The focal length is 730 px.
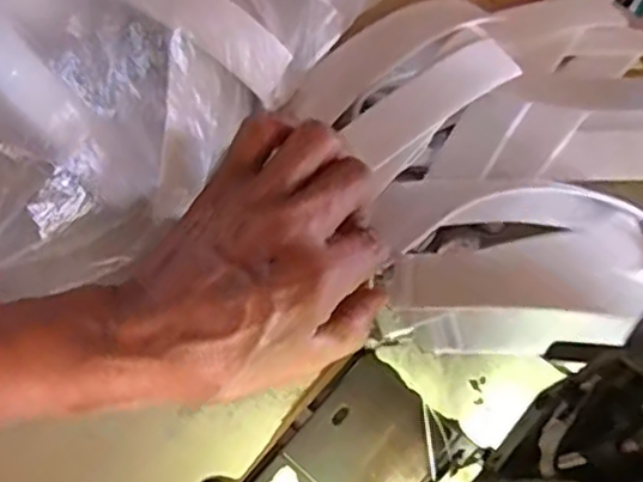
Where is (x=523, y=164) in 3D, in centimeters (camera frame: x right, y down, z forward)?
(9.5, -3.6, 39.3)

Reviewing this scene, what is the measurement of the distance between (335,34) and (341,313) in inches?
5.63

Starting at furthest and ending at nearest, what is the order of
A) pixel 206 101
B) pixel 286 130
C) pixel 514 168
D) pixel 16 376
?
pixel 514 168
pixel 206 101
pixel 286 130
pixel 16 376

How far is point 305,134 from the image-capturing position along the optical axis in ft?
0.97

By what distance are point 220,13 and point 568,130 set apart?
7.29 inches

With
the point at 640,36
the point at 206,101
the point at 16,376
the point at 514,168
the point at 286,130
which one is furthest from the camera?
the point at 640,36

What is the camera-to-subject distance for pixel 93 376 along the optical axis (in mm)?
260

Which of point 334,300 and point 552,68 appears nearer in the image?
point 334,300

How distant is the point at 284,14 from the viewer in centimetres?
35.1

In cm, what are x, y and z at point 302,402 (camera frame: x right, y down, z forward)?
(-1.0, 7.5, 33.4)

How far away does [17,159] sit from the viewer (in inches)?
10.48

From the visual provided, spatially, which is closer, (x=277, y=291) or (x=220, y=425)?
(x=277, y=291)

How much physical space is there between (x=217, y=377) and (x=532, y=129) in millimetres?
218

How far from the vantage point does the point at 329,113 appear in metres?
0.36

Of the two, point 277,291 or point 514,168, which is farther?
point 514,168

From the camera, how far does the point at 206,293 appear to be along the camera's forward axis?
0.881 ft

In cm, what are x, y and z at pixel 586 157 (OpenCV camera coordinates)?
(12.5, -3.9, 40.0)

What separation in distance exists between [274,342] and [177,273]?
4.6 centimetres

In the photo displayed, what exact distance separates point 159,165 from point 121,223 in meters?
0.03

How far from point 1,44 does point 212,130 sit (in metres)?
0.10

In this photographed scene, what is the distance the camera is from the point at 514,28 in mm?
418

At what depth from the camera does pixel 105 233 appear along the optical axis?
0.31m

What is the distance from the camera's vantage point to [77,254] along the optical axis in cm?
30.6
